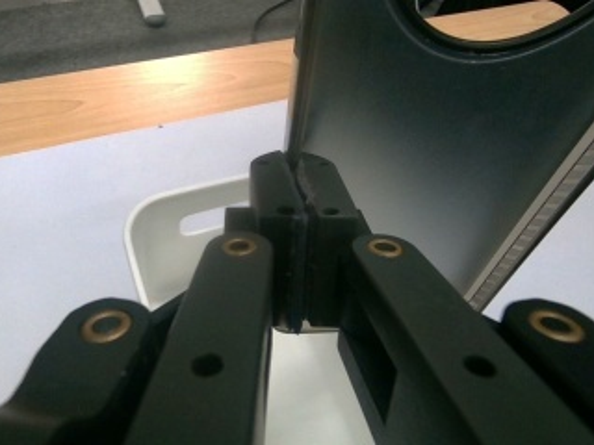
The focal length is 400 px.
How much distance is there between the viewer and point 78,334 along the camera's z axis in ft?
0.19

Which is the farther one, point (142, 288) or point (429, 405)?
point (142, 288)

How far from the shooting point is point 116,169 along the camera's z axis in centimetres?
28.8

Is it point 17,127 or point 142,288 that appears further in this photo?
point 17,127

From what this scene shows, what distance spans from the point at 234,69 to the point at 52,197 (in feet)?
0.70

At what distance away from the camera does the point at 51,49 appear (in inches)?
46.51

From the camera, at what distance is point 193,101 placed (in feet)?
1.19

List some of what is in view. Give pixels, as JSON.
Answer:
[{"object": "case", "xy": [442, 119]}]

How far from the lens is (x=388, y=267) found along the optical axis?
2.93 inches

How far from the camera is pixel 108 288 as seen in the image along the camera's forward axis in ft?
0.81

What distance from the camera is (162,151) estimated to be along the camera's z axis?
0.30 meters

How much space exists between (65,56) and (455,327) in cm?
144.0

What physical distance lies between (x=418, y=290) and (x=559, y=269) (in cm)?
32.9

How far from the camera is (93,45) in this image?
4.029 ft

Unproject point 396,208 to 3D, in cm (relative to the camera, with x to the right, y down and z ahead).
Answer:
(3.5, -0.5, 14.9)

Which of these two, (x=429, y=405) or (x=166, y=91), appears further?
(x=166, y=91)

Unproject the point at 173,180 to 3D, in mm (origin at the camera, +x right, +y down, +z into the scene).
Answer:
(-92, -31, 294)

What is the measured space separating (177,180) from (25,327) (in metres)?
0.14
